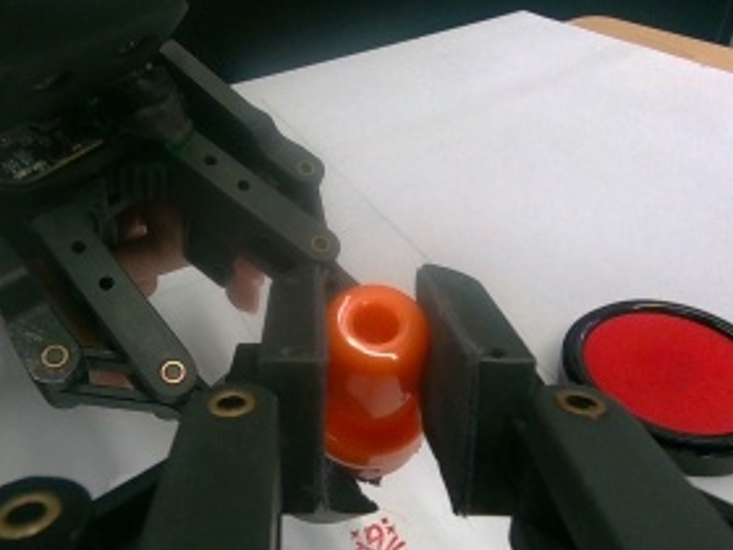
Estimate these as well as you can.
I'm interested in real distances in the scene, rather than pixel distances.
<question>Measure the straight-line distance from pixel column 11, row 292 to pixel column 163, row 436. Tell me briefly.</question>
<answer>Approximately 11.2 centimetres.</answer>
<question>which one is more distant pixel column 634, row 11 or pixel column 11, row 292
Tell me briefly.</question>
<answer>Pixel column 634, row 11 is the farther one.</answer>
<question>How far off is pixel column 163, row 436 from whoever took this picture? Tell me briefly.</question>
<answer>About 20.2 centimetres.</answer>
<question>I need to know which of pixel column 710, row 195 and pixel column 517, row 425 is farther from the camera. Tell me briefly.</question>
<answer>Pixel column 710, row 195 is the more distant one.</answer>
